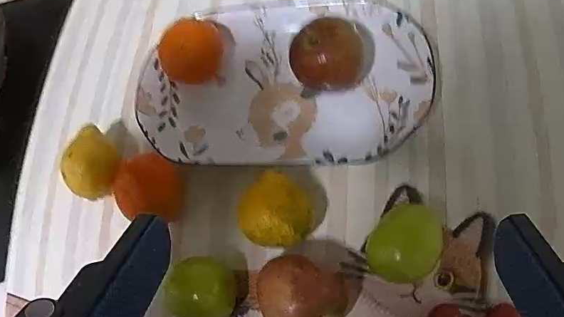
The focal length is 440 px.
- Is the yellow citrus the wrong answer to 'which is more to the left in this image, the yellow citrus or the reddish apple @ (302,297)?'
- No
- When the reddish apple @ (302,297) is spotted before the yellow citrus during a straight side-to-side glance across the photo, toward which side, left or right, is the glance moving?
- Left
- Which way, left or right, should you tell someone standing behind the camera and facing the same way to turn so the oval rabbit-print plate @ (391,132) is straight ahead?
- Right
- A scan reads the image's pixels row by row starting from the top. Which does it reach first, the red apple @ (327,52) or the yellow citrus?
- The red apple
